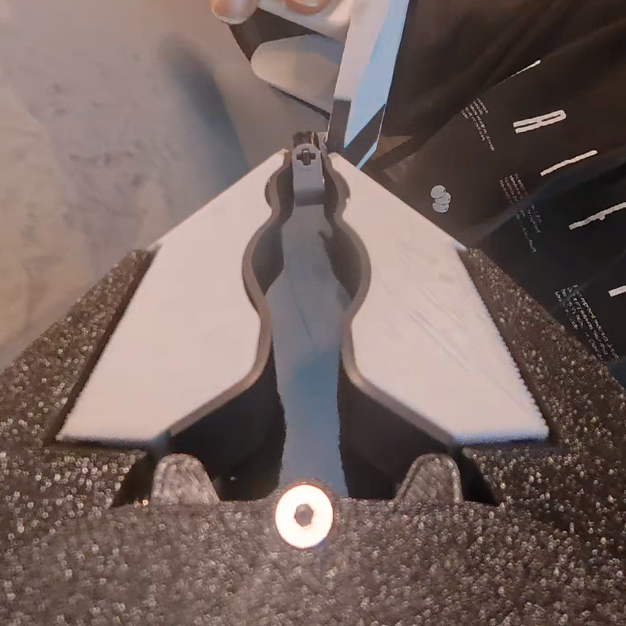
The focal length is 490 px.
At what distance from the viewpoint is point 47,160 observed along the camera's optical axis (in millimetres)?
157

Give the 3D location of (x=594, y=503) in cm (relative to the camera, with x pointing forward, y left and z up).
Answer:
(6.3, -3.3, -2.1)

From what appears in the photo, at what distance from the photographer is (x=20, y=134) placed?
152mm

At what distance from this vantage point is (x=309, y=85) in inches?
7.13

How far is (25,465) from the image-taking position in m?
0.066

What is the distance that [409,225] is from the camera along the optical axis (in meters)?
0.101

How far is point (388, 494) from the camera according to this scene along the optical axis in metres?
0.239

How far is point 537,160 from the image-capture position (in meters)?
0.295

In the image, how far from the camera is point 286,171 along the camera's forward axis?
0.392 ft

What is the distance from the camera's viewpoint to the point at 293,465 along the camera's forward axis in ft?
0.695

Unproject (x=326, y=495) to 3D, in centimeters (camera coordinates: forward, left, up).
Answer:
(6.2, -0.2, -2.0)
